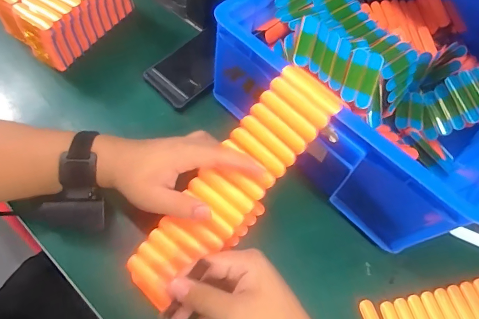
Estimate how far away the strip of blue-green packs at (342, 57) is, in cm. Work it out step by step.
Endpoints: (294, 38), (381, 90)
True span ≈ 10.1 cm
Span in pixels = sqrt((381 - 294)^2 + (90 - 38)^2) = 101 px
Focal length ≈ 360 px
Depth = focal length * true span / span in pixels = 360 * 10.1 / 101 = 36.0 cm
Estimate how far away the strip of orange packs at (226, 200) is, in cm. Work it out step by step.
Endpoints: (320, 81), (146, 298)
True span ≈ 26.5 cm
Span in pixels = sqrt((320 - 146)^2 + (298 - 81)^2) = 278 px
Depth = focal length * true span / span in pixels = 360 * 26.5 / 278 = 34.3 cm
